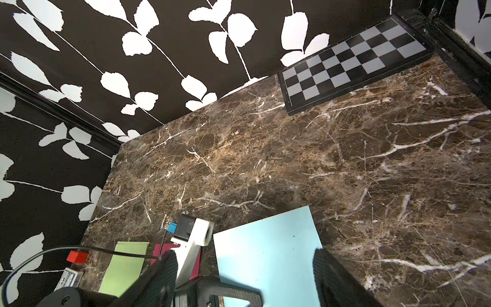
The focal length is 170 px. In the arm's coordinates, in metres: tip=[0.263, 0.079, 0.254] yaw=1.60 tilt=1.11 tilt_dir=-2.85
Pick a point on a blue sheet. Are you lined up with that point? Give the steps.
Blue sheet: pixel (266, 250)
Where the gripper would land if lowered straight down: (300, 268)
Error right in the image: about -0.042 m
Error up in the image: about 0.021 m
Image right, in the arm's axes = (cos(yaw), sin(yaw)) = (cos(1.60), sin(1.60)) = (-0.029, 1.000)
Image up, in the arm's axes = (-sin(yaw), cos(yaw)) = (-1.000, -0.029)
Move = error right * image right + error up * image up = -0.042 * (-0.029, 1.000) + 0.021 * (-1.000, -0.029) = (-0.020, -0.043) m
New position = tip + move = (0.263, 0.079) + (-0.020, -0.043) = (0.243, 0.036) m
Length of the move = sqrt((-0.020)^2 + (-0.043)^2) = 0.047 m
Lined up (within 0.02 m)? 0.047 >= 0.02, so no
